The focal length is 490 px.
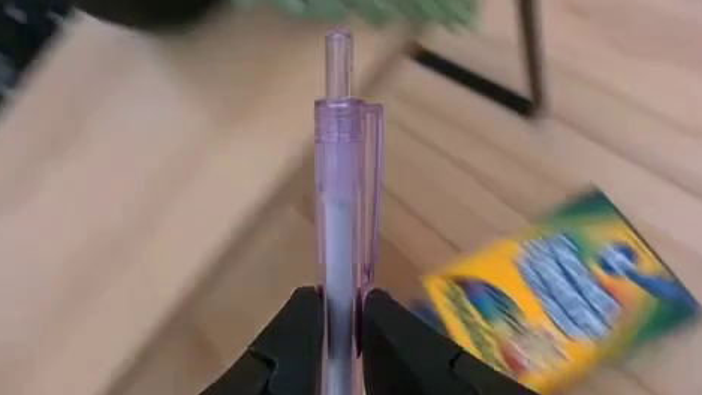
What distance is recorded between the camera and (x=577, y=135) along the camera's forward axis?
11.51 inches

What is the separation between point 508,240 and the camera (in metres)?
0.28

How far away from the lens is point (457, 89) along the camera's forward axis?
33.3 centimetres

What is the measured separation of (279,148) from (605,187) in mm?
186

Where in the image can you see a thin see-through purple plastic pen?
(337,190)

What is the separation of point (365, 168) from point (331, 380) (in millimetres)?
45

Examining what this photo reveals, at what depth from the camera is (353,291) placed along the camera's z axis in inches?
4.02

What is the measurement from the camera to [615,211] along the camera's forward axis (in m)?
0.25

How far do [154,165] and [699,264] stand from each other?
25.5 centimetres

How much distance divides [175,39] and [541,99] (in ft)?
0.68

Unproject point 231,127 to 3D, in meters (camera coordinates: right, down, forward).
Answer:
(-0.049, -0.028, 0.196)

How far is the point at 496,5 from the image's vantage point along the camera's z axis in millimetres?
348

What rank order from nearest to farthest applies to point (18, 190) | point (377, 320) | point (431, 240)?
point (377, 320) < point (18, 190) < point (431, 240)

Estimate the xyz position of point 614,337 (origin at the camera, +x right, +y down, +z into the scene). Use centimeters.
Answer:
(11.6, 6.3, 22.6)

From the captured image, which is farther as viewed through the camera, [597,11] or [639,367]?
[597,11]

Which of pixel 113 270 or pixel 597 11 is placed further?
pixel 597 11

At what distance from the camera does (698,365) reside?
230mm

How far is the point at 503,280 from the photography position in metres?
0.25
